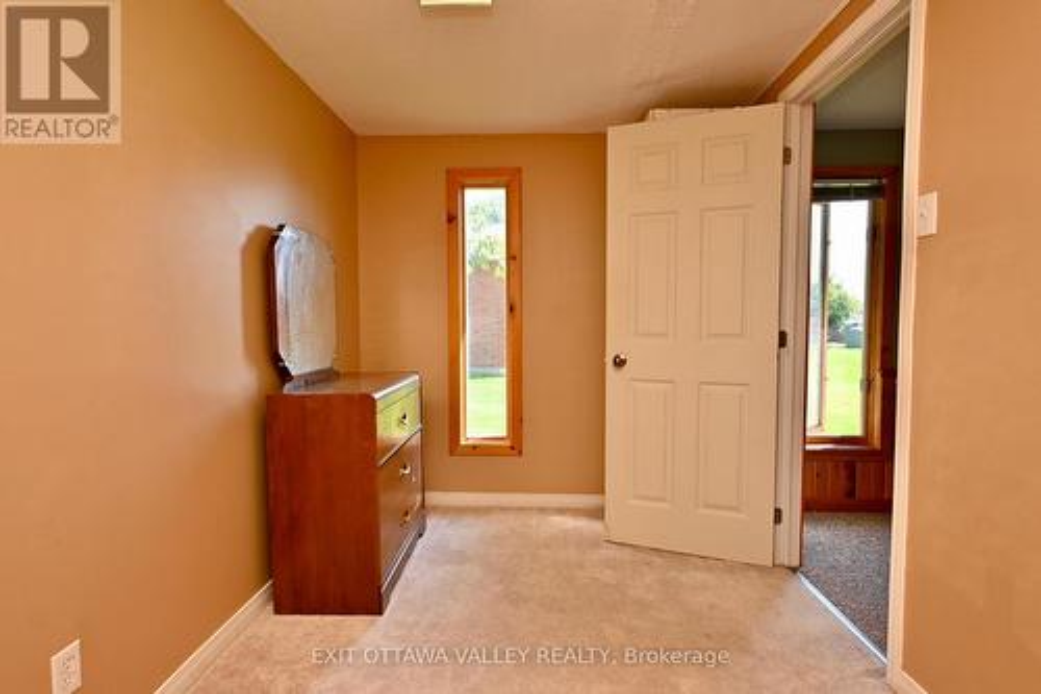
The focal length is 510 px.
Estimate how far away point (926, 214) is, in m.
1.533
